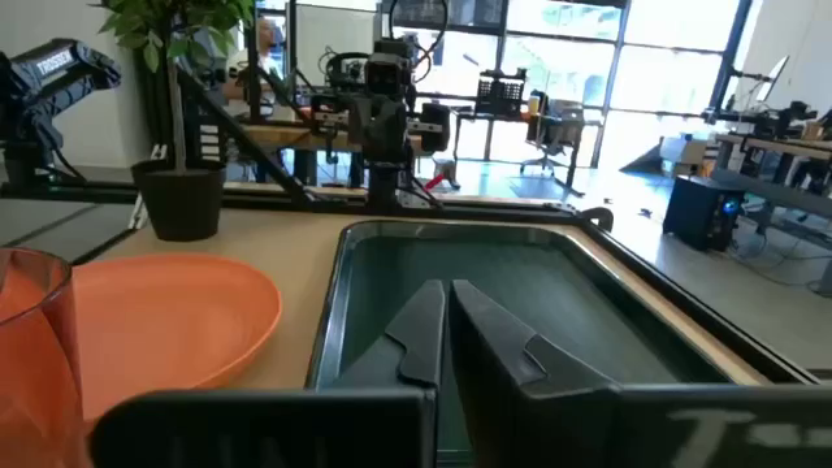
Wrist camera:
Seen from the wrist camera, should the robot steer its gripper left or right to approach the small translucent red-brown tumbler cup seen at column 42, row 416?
left
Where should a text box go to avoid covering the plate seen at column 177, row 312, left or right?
right
